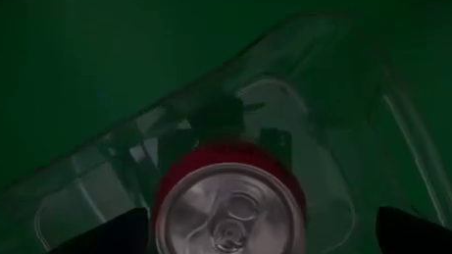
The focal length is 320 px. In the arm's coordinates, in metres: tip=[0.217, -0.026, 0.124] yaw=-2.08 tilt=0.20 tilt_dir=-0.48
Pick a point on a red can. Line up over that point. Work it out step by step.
Red can: pixel (229, 230)
Spot straight below the gripper: (250, 200)
Gap right in the picture: about -0.008 m
Gap up in the picture: about -0.012 m
Picture right, in the arm's axes = (cos(yaw), sin(yaw)) = (cos(-2.08), sin(-2.08)) = (-0.487, -0.873)
Picture up, in the arm's axes = (-sin(yaw), cos(yaw)) = (0.873, -0.487)
Move = gap right * picture right + gap up * picture up = -0.008 * (-0.487, -0.873) + (-0.012) * (0.873, -0.487) = (-0.007, 0.013) m
New position = tip + move = (0.217, -0.026) + (-0.007, 0.013) = (0.210, -0.013) m
Length of the move = sqrt((-0.007)^2 + 0.013^2) = 0.015 m
Lined up before the move (within 0.02 m)? 0.015 < 0.02, so yes
